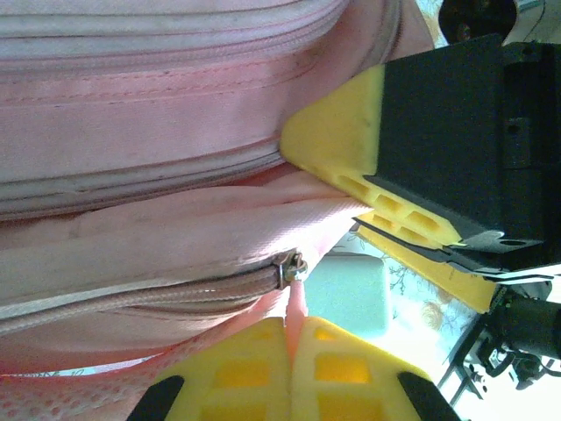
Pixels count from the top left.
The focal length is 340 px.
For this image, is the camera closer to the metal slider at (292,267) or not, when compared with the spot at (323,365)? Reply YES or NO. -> NO
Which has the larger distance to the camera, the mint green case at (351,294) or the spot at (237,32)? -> the mint green case at (351,294)
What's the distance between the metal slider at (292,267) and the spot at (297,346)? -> 0.029 m
